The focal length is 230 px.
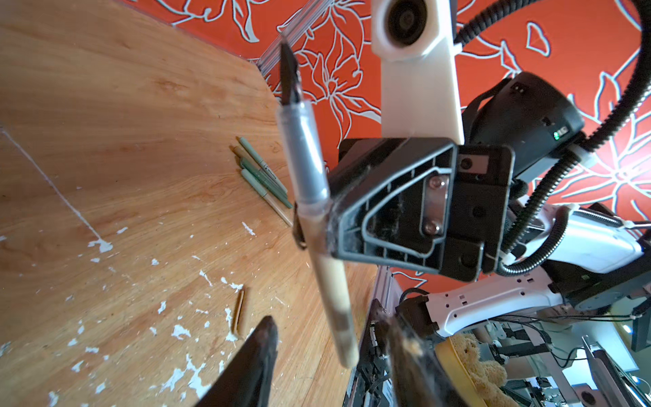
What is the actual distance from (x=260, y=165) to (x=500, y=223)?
1.423ft

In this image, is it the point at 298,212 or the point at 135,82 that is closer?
the point at 298,212

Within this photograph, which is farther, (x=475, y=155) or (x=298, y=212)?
(x=475, y=155)

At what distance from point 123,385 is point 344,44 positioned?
2.620ft

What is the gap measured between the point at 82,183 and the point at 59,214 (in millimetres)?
36

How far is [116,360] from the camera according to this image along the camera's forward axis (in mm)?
190

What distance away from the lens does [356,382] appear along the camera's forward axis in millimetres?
406

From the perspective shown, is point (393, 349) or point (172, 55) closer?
point (393, 349)

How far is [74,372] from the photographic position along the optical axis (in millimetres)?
171

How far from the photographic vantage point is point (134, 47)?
1.186 ft

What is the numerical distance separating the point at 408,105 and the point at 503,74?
65.3 centimetres

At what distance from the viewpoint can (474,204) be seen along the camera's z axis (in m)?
0.12

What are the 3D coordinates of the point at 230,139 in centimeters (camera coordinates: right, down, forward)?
(-19.4, -10.1, 44.3)

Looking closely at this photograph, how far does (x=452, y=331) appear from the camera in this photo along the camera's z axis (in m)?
0.41

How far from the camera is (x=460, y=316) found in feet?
1.31

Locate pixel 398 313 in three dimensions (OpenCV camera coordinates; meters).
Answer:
(0.139, 0.228, 0.471)

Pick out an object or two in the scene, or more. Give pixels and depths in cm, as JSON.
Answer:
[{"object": "worktop", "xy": [105, 141], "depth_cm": 26.3}]

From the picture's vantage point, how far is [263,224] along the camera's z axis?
0.41 metres
